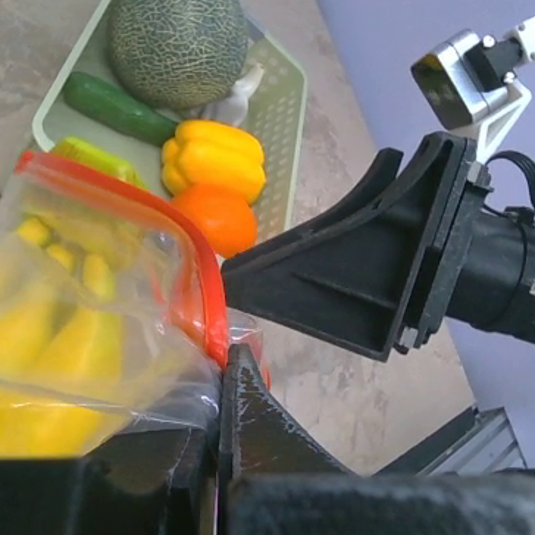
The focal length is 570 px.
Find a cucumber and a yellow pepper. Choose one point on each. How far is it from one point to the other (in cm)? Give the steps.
Cucumber: pixel (90, 96), depth ≈ 45.1 cm
Yellow pepper: pixel (207, 152), depth ≈ 47.0 cm
Offset across the image ≈ 10.0 cm
Depth offset = 47.0 − 45.1 = 1.9 cm
Total distance = √(offset across the image² + depth offset²) = √(10.0² + 1.9²) = 10.2 cm
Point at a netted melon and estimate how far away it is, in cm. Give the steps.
Pixel: (178, 27)
Opposite edges: (108, 37), (247, 37)
Size in the image = 247 − 108 = 139 px
Actual size ≈ 11.3 cm
Distance = focal length × actual size / size in the image = 570 × 11.3 / 139 = 46.3 cm
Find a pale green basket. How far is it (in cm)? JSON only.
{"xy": [275, 108], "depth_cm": 59.4}
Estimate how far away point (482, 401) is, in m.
0.817
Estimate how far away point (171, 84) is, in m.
0.460
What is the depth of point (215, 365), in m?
0.129
